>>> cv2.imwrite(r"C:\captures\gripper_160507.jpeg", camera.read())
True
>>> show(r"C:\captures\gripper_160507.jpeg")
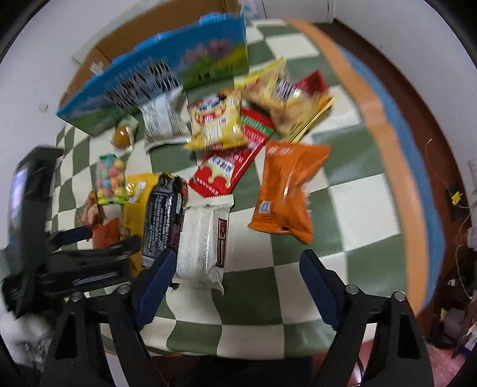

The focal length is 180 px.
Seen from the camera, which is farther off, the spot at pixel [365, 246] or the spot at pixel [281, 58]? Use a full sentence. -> Comparing the spot at pixel [281, 58] and the spot at pixel [365, 246], the more distant object is the spot at pixel [281, 58].
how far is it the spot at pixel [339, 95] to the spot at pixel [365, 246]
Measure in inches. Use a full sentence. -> In the real scene, the spot at pixel [339, 95] and the spot at pixel [365, 246] are separated by 8.7 in, point to point.
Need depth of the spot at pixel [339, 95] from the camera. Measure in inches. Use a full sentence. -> The spot at pixel [339, 95] appears at a camera distance of 8.5 in.
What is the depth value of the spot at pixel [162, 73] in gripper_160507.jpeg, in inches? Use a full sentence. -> Looking through the camera, the spot at pixel [162, 73] in gripper_160507.jpeg is about 8.4 in away.
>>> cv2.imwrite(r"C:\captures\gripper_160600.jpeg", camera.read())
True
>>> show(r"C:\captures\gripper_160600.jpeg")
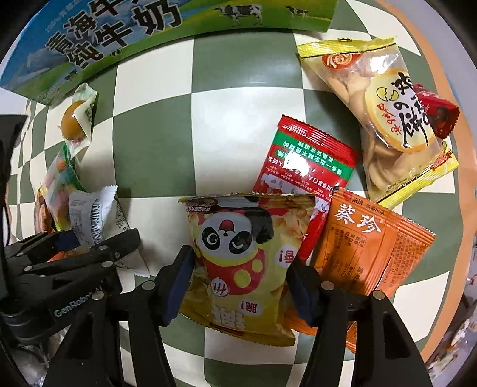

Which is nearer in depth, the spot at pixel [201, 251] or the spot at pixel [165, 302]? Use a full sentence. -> Between the spot at pixel [201, 251] and the spot at pixel [165, 302], the one more in the foreground is the spot at pixel [165, 302].
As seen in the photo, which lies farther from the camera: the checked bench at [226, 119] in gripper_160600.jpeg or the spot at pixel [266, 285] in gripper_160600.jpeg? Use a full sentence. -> Of the checked bench at [226, 119] in gripper_160600.jpeg and the spot at pixel [266, 285] in gripper_160600.jpeg, the one sitting further away is the checked bench at [226, 119] in gripper_160600.jpeg.
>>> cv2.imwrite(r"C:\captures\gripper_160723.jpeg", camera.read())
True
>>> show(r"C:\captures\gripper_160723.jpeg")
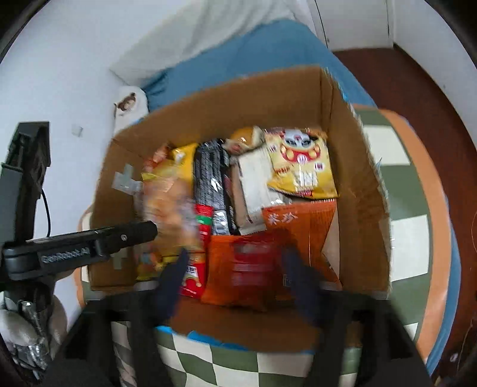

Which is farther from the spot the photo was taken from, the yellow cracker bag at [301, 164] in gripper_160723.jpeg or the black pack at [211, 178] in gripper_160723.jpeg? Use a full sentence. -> Seen from the camera, of the yellow cracker bag at [301, 164] in gripper_160723.jpeg and the black pack at [211, 178] in gripper_160723.jpeg the further one is the black pack.
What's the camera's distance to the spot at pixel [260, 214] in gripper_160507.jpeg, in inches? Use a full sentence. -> The spot at pixel [260, 214] in gripper_160507.jpeg has a depth from the camera of 8.2 in.
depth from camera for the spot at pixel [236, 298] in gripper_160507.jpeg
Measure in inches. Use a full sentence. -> The z-distance from the camera to the spot at pixel [236, 298] in gripper_160507.jpeg is 8.0 in.
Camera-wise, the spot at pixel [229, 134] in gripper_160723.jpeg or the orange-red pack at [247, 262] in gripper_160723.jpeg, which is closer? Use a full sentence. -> Between the spot at pixel [229, 134] in gripper_160723.jpeg and the orange-red pack at [247, 262] in gripper_160723.jpeg, the one closer to the camera is the orange-red pack at [247, 262] in gripper_160723.jpeg.
